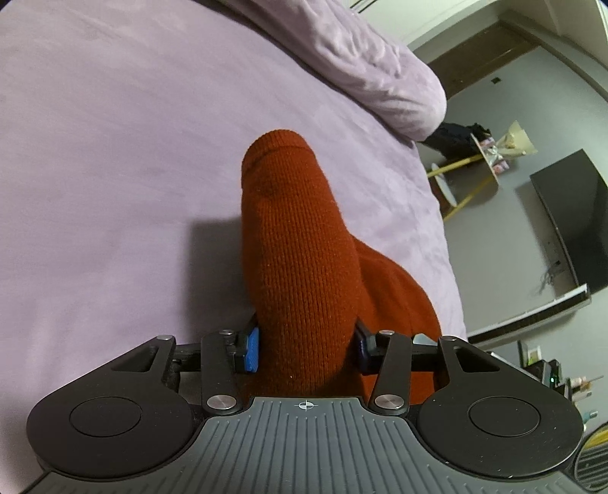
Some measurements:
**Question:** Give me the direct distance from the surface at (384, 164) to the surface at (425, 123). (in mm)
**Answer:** 279 mm or so.

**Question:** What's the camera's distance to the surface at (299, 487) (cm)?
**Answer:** That's 3.7 cm.

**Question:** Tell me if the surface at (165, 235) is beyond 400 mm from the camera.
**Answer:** No

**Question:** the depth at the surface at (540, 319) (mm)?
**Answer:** Maybe 1180 mm.

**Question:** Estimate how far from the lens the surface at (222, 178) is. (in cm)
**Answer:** I'd say 25.8 cm.

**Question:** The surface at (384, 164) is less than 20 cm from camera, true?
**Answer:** No

